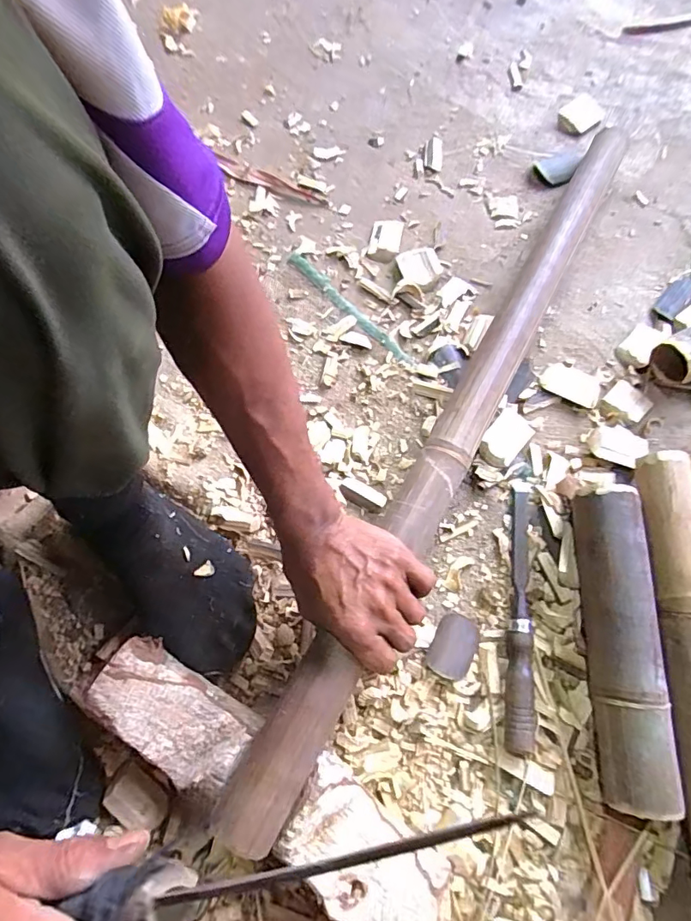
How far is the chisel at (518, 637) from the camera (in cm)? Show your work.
Opposite edges: (521, 483), (520, 757)
Physical size: about 25.8 cm
Apparent size = sqrt((521 - 520)^2 + (757 - 483)^2) = 274 px
Focal length: about 500 px
Distance from the camera = focal length * physical size / apparent size = 500 * 25.8 / 274 = 47.1 cm
